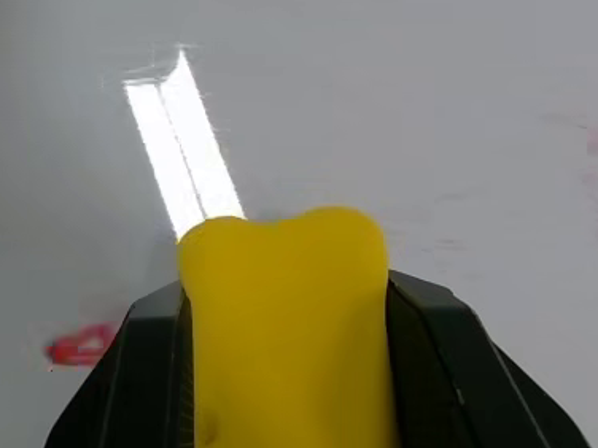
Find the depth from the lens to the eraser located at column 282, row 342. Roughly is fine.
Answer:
about 9 centimeters
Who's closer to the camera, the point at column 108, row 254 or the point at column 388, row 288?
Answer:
the point at column 388, row 288
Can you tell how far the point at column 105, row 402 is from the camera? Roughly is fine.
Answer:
about 6 centimeters
